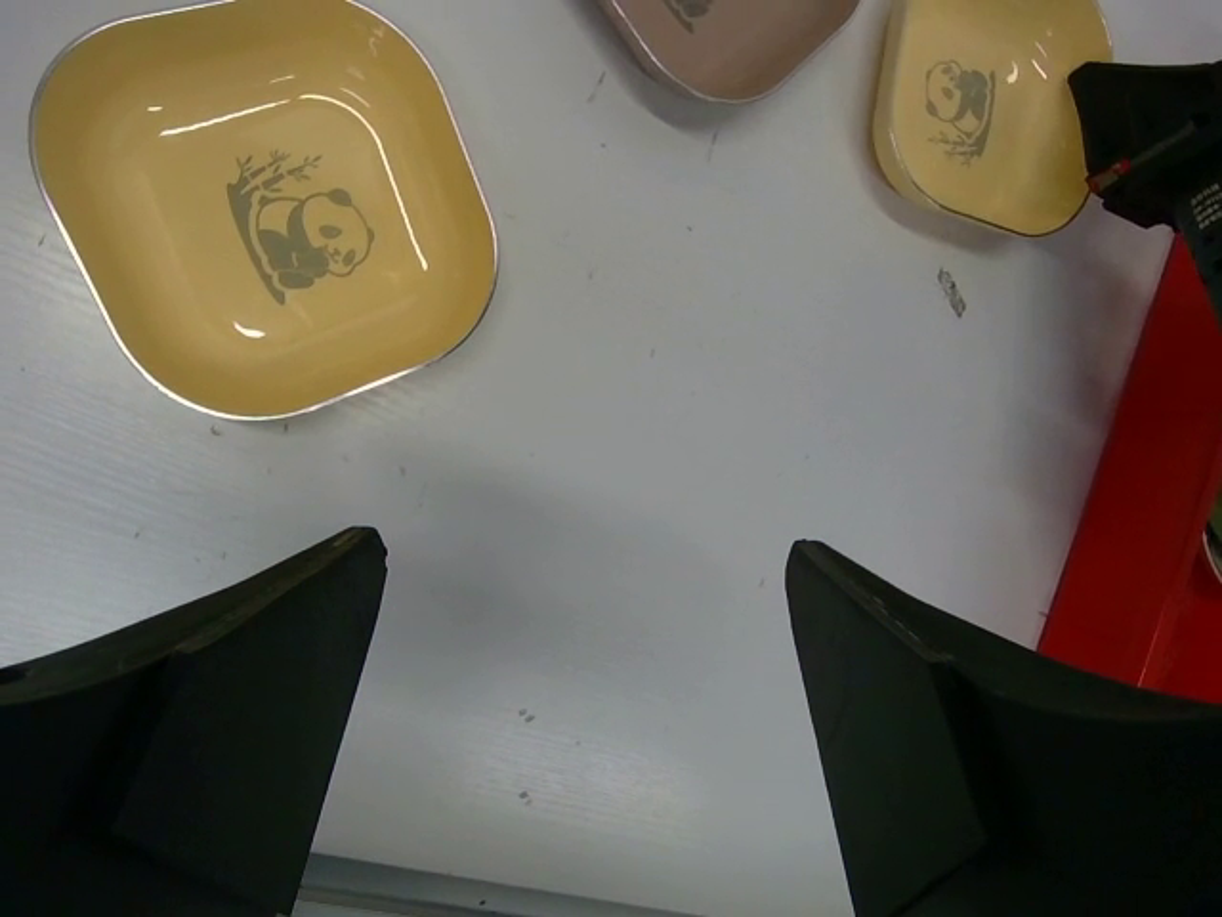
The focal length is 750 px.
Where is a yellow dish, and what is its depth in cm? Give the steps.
Position in the image: (252, 163)
Edge pixels: (80, 266), (453, 124)
Span in pixels = √((453 − 80)² + (266 − 124)²) = 399 px
True span ≈ 14.1 cm
Depth = focal length × true span / span in pixels = 750 × 14.1 / 399 = 26.5 cm
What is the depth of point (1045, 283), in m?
0.466
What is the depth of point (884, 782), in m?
0.096
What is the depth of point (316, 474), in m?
0.316
